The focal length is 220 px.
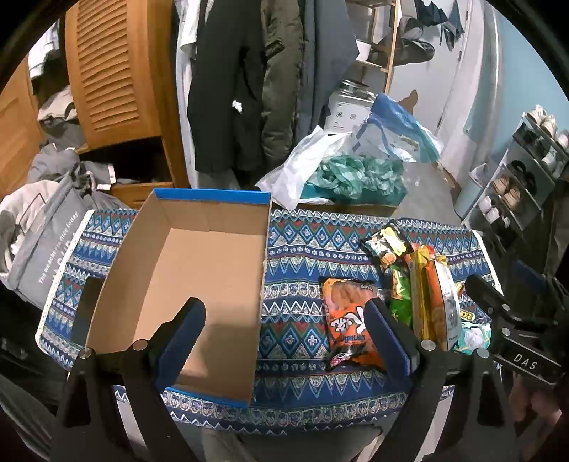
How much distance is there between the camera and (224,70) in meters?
0.416

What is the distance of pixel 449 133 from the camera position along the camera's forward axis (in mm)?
1252

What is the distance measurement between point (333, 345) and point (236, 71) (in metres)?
0.637

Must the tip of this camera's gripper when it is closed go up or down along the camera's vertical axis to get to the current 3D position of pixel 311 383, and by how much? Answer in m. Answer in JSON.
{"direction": "down", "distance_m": 0.170}

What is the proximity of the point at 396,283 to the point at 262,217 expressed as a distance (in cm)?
26.5

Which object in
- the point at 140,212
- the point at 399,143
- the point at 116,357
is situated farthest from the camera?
the point at 399,143

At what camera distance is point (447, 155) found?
1355mm

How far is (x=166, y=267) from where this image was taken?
14.57 inches

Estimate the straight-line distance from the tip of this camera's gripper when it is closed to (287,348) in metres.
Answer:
0.200

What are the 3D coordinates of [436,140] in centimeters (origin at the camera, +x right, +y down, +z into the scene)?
(37.3, -23.9, 39.4)

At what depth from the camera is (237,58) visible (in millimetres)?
405

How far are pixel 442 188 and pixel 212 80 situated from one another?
1640 millimetres

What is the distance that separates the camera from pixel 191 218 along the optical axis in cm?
39.7

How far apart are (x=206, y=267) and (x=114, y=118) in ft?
2.159

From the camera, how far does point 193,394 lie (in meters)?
0.169

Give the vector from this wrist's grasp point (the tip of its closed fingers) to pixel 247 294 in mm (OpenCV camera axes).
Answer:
(-59, 57, 223)

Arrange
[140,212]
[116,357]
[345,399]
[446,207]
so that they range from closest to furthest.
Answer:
[116,357] < [345,399] < [140,212] < [446,207]

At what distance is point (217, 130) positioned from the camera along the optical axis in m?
0.521

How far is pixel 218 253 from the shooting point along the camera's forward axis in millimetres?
397

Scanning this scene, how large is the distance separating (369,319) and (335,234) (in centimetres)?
34.7

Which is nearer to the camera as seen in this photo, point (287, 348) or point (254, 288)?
point (287, 348)

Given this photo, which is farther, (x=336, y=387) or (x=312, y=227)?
(x=312, y=227)

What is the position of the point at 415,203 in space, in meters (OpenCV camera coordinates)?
(0.813, -0.218, 1.150)

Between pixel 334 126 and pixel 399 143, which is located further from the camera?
pixel 334 126

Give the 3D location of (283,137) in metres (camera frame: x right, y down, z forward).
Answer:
(0.001, -0.269, 0.530)

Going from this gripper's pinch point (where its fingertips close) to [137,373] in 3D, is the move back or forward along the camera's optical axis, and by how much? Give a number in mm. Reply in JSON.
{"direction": "back", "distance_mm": 79}

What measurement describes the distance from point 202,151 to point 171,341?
0.592 m
